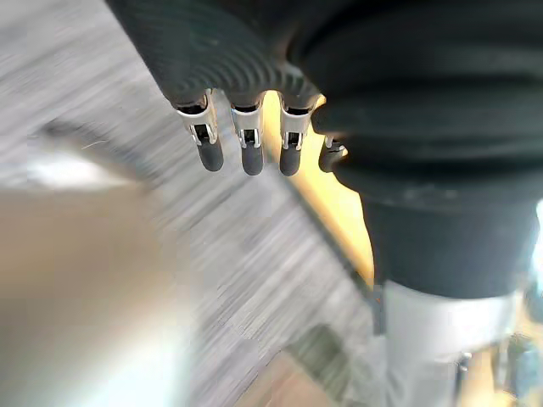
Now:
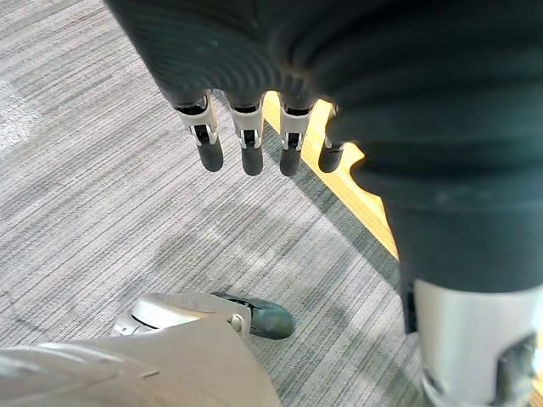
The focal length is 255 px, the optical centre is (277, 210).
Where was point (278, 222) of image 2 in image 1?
hidden
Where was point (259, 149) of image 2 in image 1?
on the gripper
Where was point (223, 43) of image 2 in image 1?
on the gripper
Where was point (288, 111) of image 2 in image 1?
on the gripper
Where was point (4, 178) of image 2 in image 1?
out of view
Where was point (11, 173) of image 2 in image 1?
out of view
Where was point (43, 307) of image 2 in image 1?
out of view
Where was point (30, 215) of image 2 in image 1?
out of view
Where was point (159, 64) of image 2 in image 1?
on the gripper
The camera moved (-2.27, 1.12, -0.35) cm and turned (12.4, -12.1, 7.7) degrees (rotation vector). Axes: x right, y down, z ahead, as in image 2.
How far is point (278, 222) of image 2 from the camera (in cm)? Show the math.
Match in image 1: hidden, so can't triangulate
Depth ~ 54.8 cm
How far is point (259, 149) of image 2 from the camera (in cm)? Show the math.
Match in image 1: it moves with the camera, so can't triangulate
Depth ~ 17.7 cm
